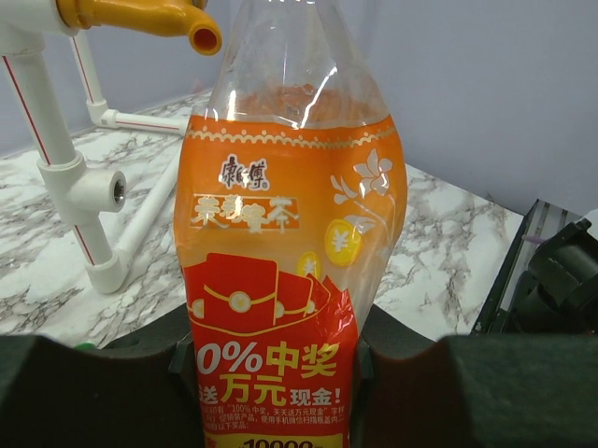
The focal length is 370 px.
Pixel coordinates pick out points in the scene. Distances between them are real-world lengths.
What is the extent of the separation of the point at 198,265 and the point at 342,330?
3.3 cm

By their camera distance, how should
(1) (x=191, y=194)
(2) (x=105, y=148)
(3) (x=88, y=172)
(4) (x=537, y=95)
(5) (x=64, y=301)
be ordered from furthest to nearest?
1. (2) (x=105, y=148)
2. (4) (x=537, y=95)
3. (5) (x=64, y=301)
4. (3) (x=88, y=172)
5. (1) (x=191, y=194)

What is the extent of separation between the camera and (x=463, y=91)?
63.1cm

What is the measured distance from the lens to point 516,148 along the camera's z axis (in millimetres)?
628

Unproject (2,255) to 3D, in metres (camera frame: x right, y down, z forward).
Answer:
(-0.363, 0.032, 0.438)

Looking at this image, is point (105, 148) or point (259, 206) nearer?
point (259, 206)

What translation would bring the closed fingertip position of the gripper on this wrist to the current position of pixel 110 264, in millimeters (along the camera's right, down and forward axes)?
(-196, 19, 237)

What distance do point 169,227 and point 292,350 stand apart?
1.541 feet

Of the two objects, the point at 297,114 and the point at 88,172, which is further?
the point at 88,172

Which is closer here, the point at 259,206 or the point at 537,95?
the point at 259,206

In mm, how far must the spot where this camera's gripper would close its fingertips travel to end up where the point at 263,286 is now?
76

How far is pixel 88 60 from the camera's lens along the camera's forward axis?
605 millimetres

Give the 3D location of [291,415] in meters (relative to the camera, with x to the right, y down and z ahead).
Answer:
(-0.002, 0.040, 0.078)

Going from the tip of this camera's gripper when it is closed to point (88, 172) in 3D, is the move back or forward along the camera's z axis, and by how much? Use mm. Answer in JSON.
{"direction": "forward", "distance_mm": 163}

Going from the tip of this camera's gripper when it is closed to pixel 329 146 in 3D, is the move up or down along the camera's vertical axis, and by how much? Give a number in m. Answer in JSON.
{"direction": "up", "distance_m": 0.037}

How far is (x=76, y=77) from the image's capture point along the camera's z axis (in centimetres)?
62.2

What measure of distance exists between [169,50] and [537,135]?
0.714 meters

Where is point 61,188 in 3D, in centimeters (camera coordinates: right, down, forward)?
(-20.1, -3.4, 30.2)

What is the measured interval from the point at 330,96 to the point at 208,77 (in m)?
0.883

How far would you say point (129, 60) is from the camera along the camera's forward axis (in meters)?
0.691

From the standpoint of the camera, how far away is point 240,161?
7.5 centimetres

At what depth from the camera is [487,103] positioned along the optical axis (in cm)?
61.7

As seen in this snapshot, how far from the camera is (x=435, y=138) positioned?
0.701 m

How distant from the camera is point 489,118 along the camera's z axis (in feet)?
2.060

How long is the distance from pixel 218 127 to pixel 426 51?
2.201 ft

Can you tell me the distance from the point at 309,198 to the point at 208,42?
19.4cm

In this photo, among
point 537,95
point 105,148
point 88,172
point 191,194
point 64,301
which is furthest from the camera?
point 105,148
